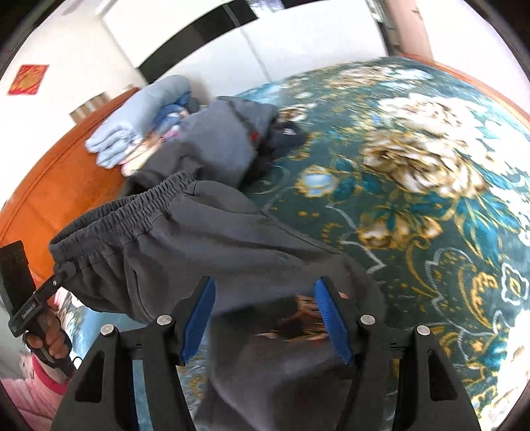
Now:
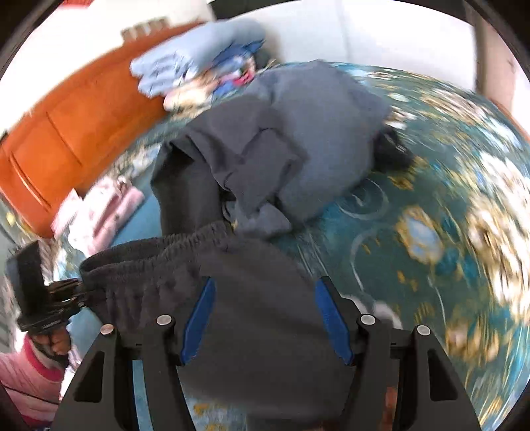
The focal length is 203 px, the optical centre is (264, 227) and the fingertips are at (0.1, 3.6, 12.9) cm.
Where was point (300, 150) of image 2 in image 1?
[205, 162]
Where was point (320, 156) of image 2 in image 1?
[219, 161]
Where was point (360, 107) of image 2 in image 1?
[244, 120]
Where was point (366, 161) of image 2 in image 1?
[251, 154]
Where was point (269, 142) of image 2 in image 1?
[186, 164]
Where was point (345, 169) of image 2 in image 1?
[237, 164]
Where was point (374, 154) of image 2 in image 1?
[260, 148]
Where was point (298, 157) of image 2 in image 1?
[204, 166]
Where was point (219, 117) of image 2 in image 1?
[156, 159]
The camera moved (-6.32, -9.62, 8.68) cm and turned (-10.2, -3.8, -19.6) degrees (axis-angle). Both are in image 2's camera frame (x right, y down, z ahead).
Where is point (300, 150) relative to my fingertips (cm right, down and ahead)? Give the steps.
Match in image 1: (205, 162)
Lens distortion: too large to triangulate
Depth by eye ≈ 20.5 cm
Right of the camera ≈ 3.9 cm
Down from the camera ≈ -8.3 cm
Offset = (right, down, depth) - fingertips = (3.9, -8.3, 20.5) - (0.1, 3.6, 12.9) = (3.8, -11.9, 7.6) cm
If I closed now, would that point be between the fingertips? no
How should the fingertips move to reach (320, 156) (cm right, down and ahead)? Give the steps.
Match in image 1: (219, 161)
Lens distortion: too large to triangulate
Depth by eye ≈ 20.4 cm
Right of the camera ≈ 6.1 cm
Down from the camera ≈ -7.6 cm
Offset = (right, down, depth) - fingertips = (6.1, -7.6, 20.4) - (0.1, 3.6, 12.9) = (6.0, -11.2, 7.5) cm
If I closed now, would that point be between the fingertips? no
